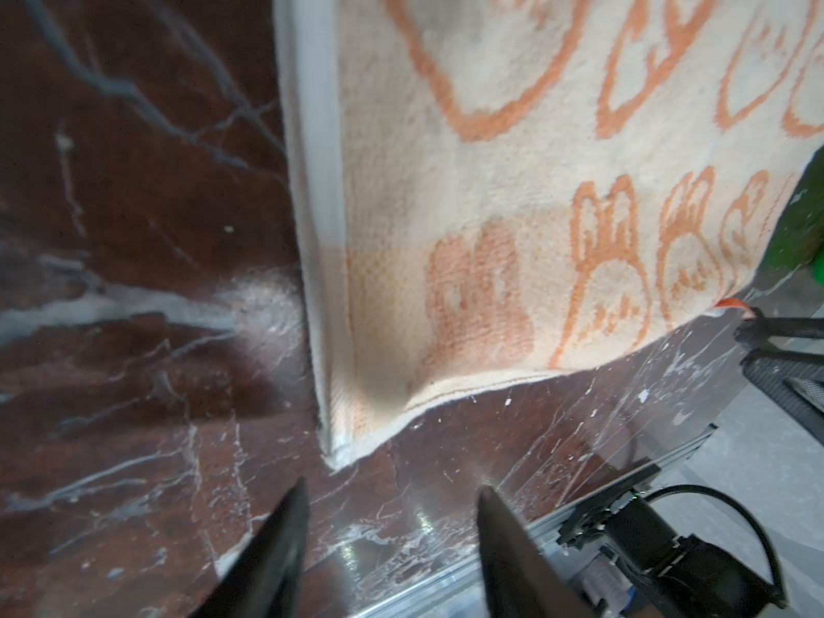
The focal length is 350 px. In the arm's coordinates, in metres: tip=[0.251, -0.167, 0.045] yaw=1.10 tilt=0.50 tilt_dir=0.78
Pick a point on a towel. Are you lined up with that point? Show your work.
Towel: at (549, 164)
Spot straight below the gripper: (355, 440)
Error right in the image ≈ 0.058 m
Error up in the image ≈ 0.072 m
Image right, in the arm's axes = (cos(yaw), sin(yaw)) = (cos(1.10), sin(1.10)) = (0.454, 0.891)
Image up, in the arm's axes = (-sin(yaw), cos(yaw)) = (-0.891, 0.454)
Move = error right · image right + error up · image up = 0.058 · (0.454, 0.891) + 0.072 · (-0.891, 0.454) = (-0.038, 0.084) m
Goal = tip + move = (0.251, -0.167) + (-0.038, 0.084) = (0.213, -0.083) m
Length of the move = √((-0.038)² + 0.084²) = 0.092 m
Lined up (within 0.02 m)? 0.092 ≥ 0.02, so no
